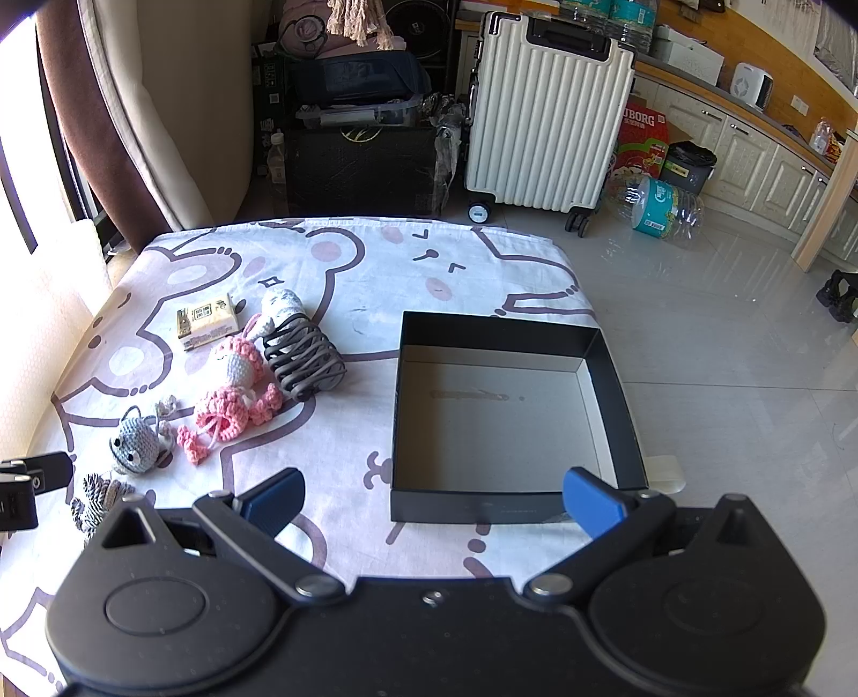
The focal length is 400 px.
Between the white suitcase and the dark coiled clip, the nearer to the camera turns out to be the dark coiled clip.
The distance between the lens and the empty black box is three hundred eighty-four millimetres.
The estimated width of the dark coiled clip is sixty-two millimetres.
Of the two, the pink crochet doll and the yellow tissue pack, the one nearest the camera is the pink crochet doll.
The distance between the lens and the grey crochet fish is two hundred eighty-one millimetres.
